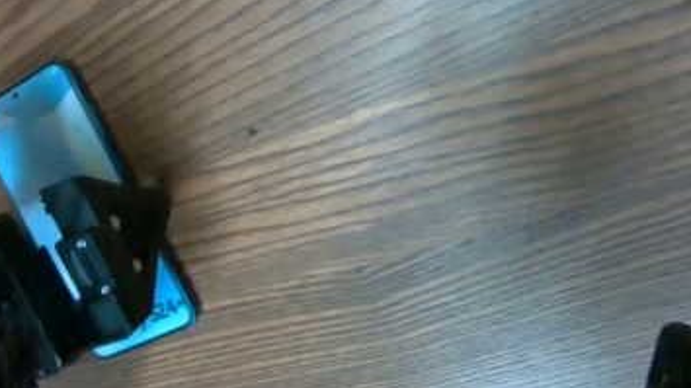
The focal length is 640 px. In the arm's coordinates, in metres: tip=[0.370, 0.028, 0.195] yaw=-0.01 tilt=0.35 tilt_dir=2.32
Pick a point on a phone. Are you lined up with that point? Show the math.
Phone: pixel (41, 127)
Going straight down, the gripper lands at: (455, 121)
Offset right in the image ≈ -0.219 m
Offset up in the image ≈ -0.012 m
Image right, in the arm's axes = (cos(yaw), sin(yaw)) = (cos(-0.01), sin(-0.01)) = (1.000, -0.010)
Image up, in the arm's axes = (-sin(yaw), cos(yaw)) = (0.010, 1.000)
Move = offset right * image right + offset up * image up = -0.219 * (1.000, -0.010) + (-0.012) * (0.010, 1.000) = (-0.219, -0.010) m
Goal = tip + move = (0.370, 0.028) + (-0.219, -0.010) = (0.151, 0.018) m
Distance to move = sqrt((-0.219)^2 + (-0.010)^2) = 0.219 m
Lined up (within 0.02 m)? 0.219 >= 0.02, so no
